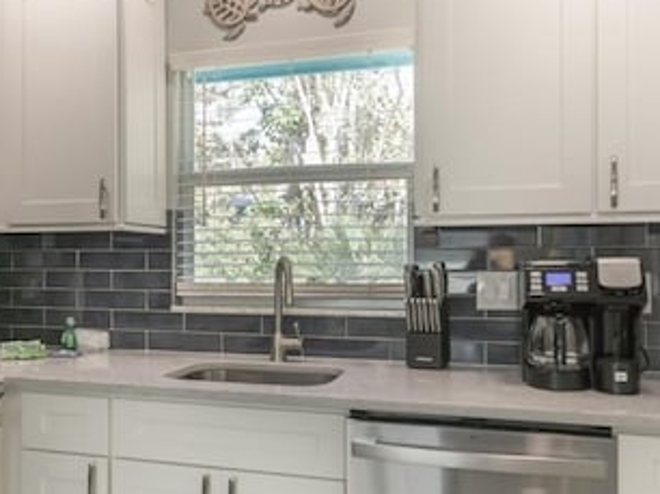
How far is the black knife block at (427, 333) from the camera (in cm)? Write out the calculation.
Edge pixels: (427, 297), (427, 369)
Actual size ≈ 23.5 cm
Apparent size = 369 - 297 = 72 px
Focal length ≈ 690 px
Distance = focal length * actual size / apparent size = 690 * 23.5 / 72 = 225.2 cm
